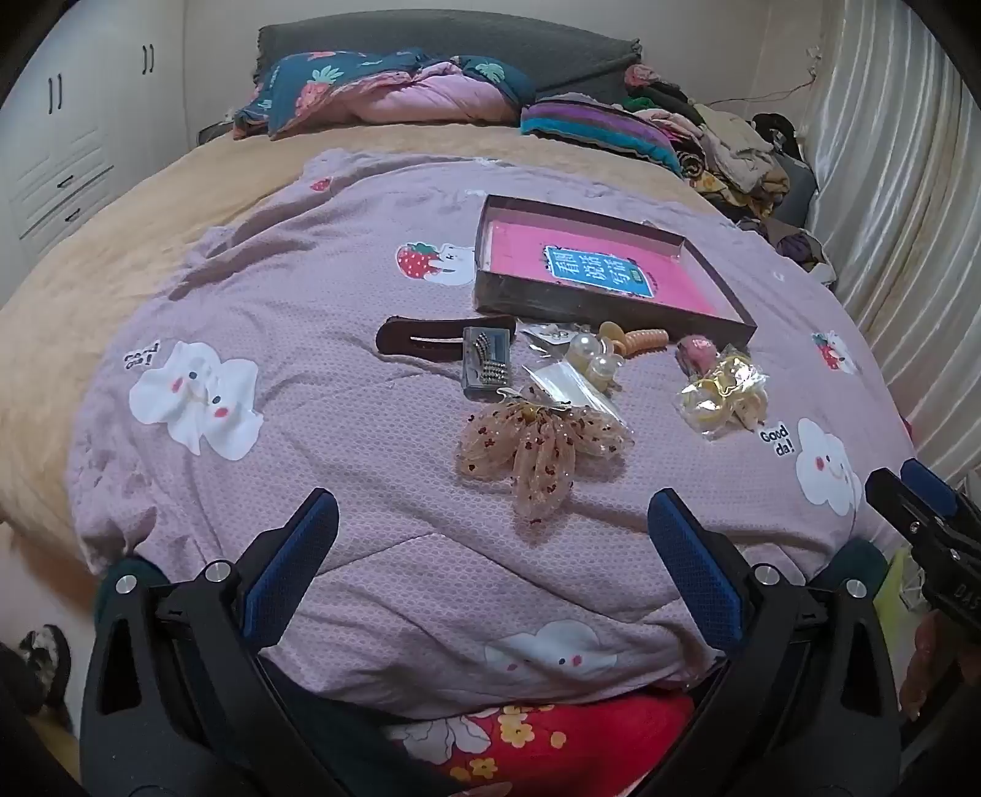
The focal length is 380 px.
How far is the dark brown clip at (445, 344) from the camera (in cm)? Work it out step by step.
True span ≈ 3.4 cm
Edge pixels: (445, 319), (446, 362)
Span in the image = √((446 − 445)² + (362 − 319)²) = 43 px
Distance = focal length × true span ÷ span in the image = 380 × 3.4 ÷ 43 = 30.0 cm
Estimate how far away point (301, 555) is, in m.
0.082
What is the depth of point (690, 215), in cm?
68.0
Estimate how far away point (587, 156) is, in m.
0.955
